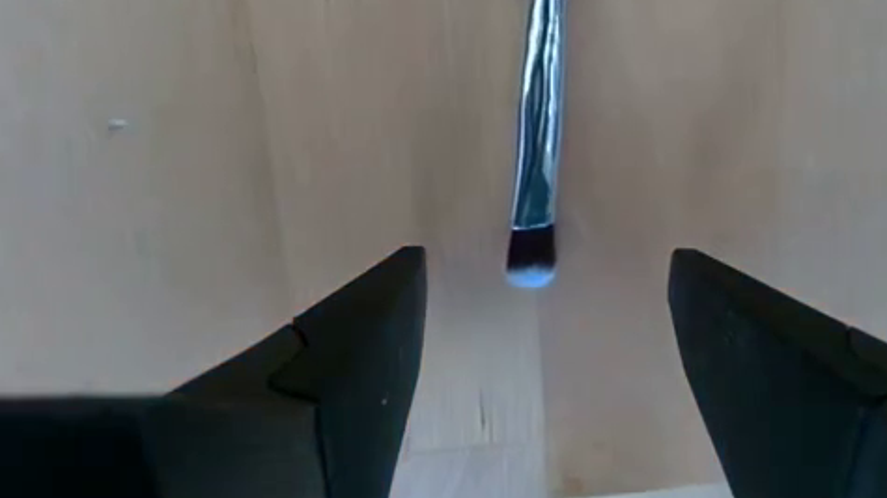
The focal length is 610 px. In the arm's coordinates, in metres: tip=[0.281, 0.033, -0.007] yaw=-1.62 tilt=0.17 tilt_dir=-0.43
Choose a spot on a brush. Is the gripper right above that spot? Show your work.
Brush: pixel (531, 122)
Where the gripper would land: (552, 265)
Offset right in the image ≈ -0.004 m
Offset up in the image ≈ 0.027 m
Image right, in the arm's axes = (cos(yaw), sin(yaw)) = (cos(-1.62), sin(-1.62)) = (-0.049, -0.999)
Image up, in the arm's axes = (-sin(yaw), cos(yaw)) = (0.999, -0.049)
Move = offset right · image right + offset up · image up = -0.004 · (-0.049, -0.999) + 0.027 · (0.999, -0.049) = (0.027, 0.003) m
Target = tip + move = (0.281, 0.033) + (0.027, 0.003) = (0.308, 0.036) m
Length of the move = √(0.027² + 0.003²) = 0.027 m
Lined up (within 0.02 m)? 0.027 ≥ 0.02, so no
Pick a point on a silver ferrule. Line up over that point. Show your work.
Silver ferrule: pixel (544, 75)
Where the gripper would land: (552, 265)
Offset right in the image ≈ -0.002 m
Offset up in the image ≈ 0.035 m
Image right, in the arm's axes = (cos(yaw), sin(yaw)) = (cos(-1.62), sin(-1.62)) = (-0.049, -0.999)
Image up, in the arm's axes = (-sin(yaw), cos(yaw)) = (0.999, -0.049)
Move = offset right · image right + offset up · image up = -0.002 · (-0.049, -0.999) + 0.035 · (0.999, -0.049) = (0.035, 0.000) m
Target = tip + move = (0.281, 0.033) + (0.035, 0.000) = (0.316, 0.033) m
Length of the move = √(0.035² + 0.000²) = 0.035 m
Lined up to begin with (within 0.02 m)? 0.035 ≥ 0.02, so no
